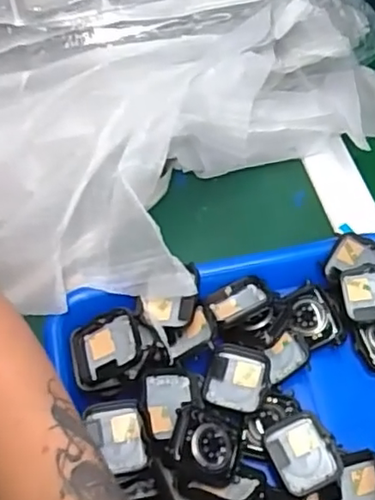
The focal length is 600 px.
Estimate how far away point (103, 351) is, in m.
0.35
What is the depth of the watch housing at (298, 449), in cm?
35.0
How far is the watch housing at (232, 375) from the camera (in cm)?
36.9
